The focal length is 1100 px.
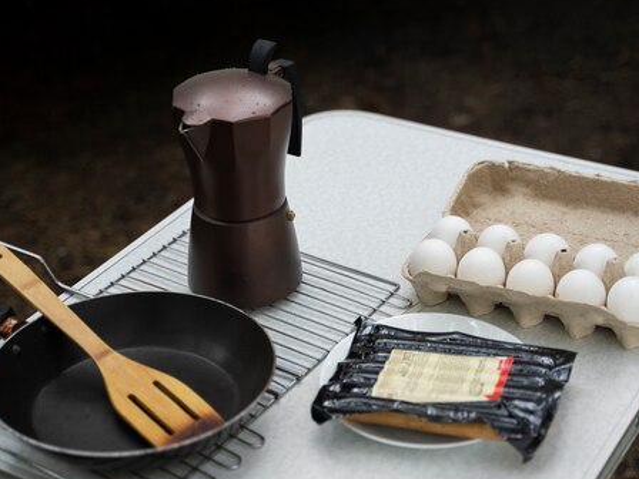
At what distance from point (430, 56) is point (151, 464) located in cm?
276

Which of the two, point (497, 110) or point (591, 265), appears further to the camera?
point (497, 110)

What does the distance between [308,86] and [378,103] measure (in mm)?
233

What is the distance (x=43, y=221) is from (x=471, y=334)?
1.84m

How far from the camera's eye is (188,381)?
42.7 inches

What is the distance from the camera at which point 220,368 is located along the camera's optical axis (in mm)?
1099

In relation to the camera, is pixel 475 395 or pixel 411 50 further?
pixel 411 50

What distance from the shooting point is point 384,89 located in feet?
11.1

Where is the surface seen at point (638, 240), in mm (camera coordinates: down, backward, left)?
(1, -1301, -383)

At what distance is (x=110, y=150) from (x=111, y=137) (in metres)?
0.07

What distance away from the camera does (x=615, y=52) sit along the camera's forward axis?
11.6 feet

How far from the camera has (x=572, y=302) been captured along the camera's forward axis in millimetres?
1120

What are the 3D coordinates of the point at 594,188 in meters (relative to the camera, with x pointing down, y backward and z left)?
(-0.06, -1.36, -0.34)

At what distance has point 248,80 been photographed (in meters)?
1.11

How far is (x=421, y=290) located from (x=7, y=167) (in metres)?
2.04

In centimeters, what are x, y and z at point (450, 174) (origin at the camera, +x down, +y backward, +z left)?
(-9, -151, -18)

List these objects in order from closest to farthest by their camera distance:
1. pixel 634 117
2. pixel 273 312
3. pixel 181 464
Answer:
1. pixel 181 464
2. pixel 273 312
3. pixel 634 117

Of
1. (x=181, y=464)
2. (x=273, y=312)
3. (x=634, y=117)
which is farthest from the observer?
(x=634, y=117)

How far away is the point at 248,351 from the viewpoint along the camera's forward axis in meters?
1.08

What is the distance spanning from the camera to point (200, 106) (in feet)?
3.55

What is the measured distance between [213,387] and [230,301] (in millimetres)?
148

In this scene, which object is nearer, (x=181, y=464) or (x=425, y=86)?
(x=181, y=464)

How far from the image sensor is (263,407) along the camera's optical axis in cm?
107
